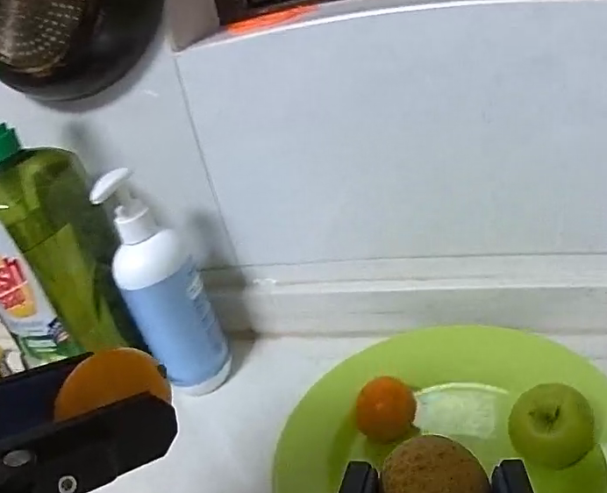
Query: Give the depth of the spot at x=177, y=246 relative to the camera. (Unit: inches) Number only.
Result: 15.2
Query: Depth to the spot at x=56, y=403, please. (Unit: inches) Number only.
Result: 5.8
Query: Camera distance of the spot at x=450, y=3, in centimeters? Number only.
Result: 30.4
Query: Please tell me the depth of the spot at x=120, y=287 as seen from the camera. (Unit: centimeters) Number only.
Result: 38.4
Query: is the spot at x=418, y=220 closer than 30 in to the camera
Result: yes
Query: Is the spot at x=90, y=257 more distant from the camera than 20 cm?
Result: yes
